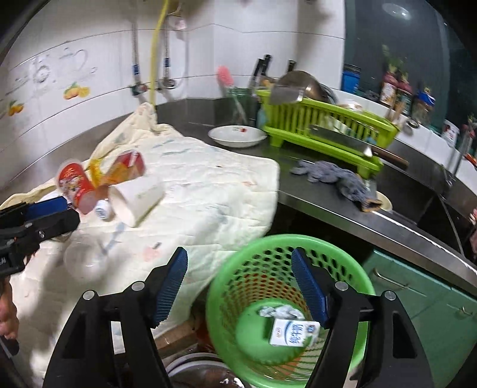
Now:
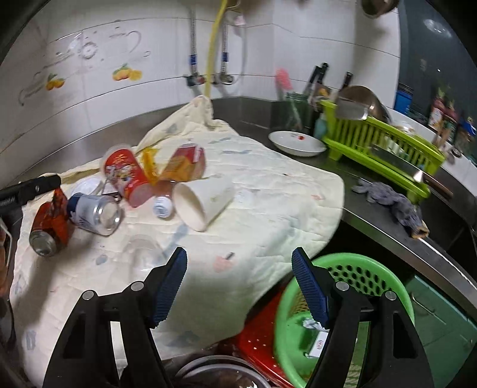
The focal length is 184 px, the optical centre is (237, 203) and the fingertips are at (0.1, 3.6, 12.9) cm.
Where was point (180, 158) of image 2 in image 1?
[117, 164]
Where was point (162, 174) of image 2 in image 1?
[102, 181]
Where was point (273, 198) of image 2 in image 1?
[203, 189]
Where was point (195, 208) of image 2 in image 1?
[128, 207]
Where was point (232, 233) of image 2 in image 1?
[161, 225]
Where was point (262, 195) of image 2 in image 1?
[192, 188]
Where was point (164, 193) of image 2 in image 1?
[104, 197]
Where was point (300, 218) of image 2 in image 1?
[231, 205]
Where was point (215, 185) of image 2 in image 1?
[141, 184]
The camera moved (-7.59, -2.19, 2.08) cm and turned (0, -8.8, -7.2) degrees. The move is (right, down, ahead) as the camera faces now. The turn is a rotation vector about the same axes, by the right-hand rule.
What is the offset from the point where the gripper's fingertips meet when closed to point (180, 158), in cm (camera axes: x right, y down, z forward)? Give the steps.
In image 1: (117, 164)
Lens distortion: too large to triangulate
Depth by eye: about 32.6 cm
Right of the camera: about -10.7 cm
Down from the camera: about -8.5 cm
Offset = (right, down, depth) - fingertips = (-10.7, -8.5, 32.6) - (0.1, 3.6, 12.9) = (-10.8, -12.1, 19.7) cm
Would closing now pinch that exact spot? no
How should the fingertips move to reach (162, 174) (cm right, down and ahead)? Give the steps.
In image 1: (102, 181)
Lens distortion: too large to triangulate
Depth by eye: about 28.8 cm
Right of the camera: about -12.5 cm
Down from the camera: about -4.8 cm
Offset = (right, down, depth) - fingertips = (-12.5, -4.8, 28.8) - (0.1, 3.6, 12.9) = (-12.6, -8.4, 15.9) cm
Would closing now pinch that exact spot? no
